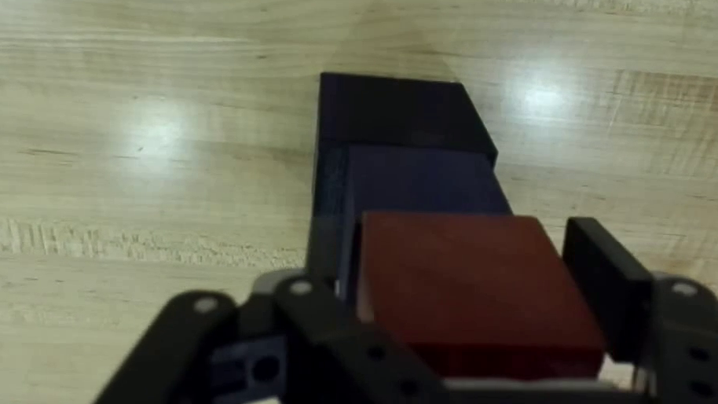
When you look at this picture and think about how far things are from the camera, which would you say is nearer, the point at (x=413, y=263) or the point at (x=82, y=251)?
The point at (x=413, y=263).
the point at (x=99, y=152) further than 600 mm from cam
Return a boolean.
False
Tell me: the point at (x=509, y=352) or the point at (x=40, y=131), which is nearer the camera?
The point at (x=509, y=352).
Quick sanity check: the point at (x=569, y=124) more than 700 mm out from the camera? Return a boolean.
False
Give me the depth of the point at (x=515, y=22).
Approximately 252 mm.
